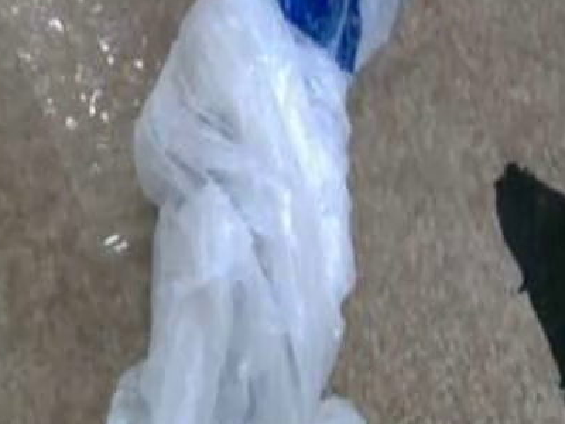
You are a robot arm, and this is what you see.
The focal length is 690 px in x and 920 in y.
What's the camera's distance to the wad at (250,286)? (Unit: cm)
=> Roughly 15.0cm
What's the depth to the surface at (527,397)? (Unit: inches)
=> Roughly 8.8in
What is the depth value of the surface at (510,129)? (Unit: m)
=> Roughly 0.265m
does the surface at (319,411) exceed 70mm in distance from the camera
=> Yes
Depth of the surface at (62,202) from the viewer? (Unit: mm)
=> Roughly 198mm
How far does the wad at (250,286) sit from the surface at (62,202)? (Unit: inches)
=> Roughly 3.0in
